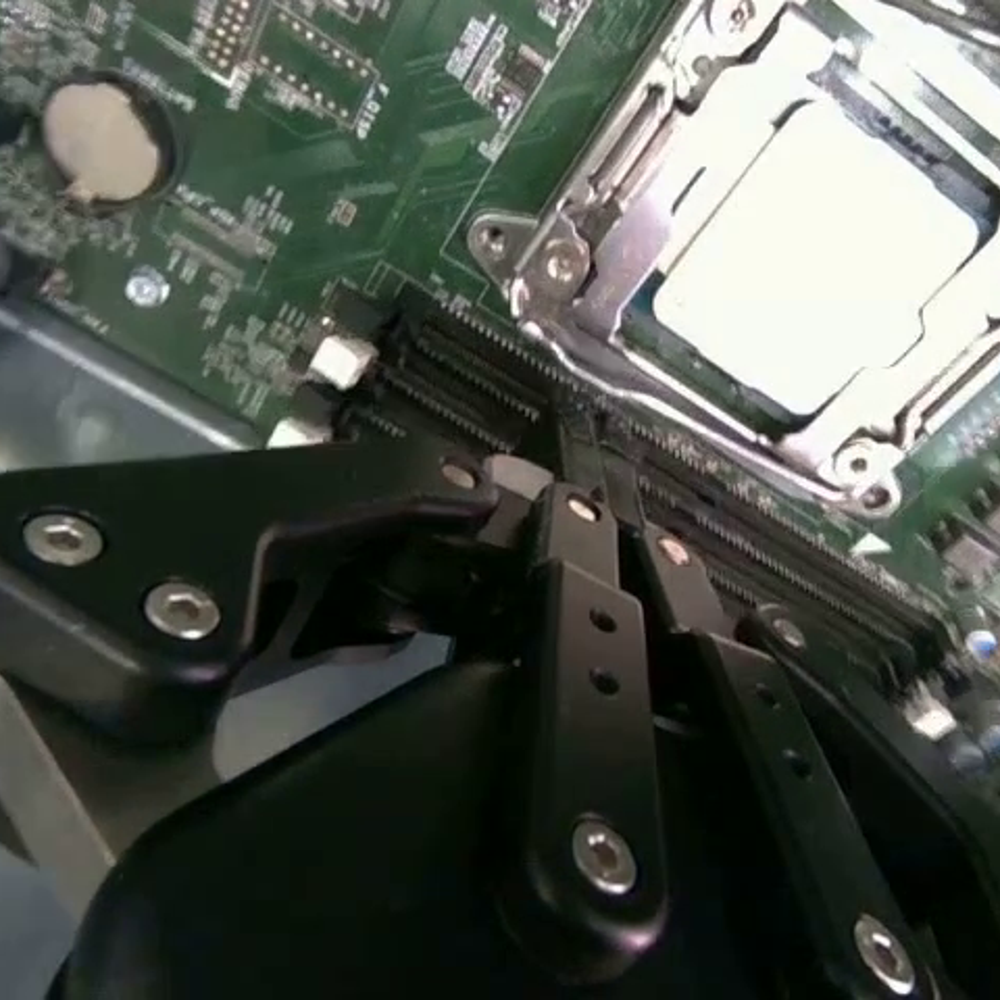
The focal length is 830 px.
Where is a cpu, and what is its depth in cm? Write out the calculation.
Pixel: (817, 251)
Endpoints: (736, 375), (905, 159)
Size in pixels = √((905 − 736)² + (375 − 159)²) = 274 px
Physical size ≈ 4.3 cm
Depth = focal length × physical size ÷ size in pixels = 830 × 4.3 ÷ 274 = 13.0 cm
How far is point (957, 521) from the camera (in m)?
0.17
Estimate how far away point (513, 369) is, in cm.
16.3
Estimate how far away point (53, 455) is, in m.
0.15
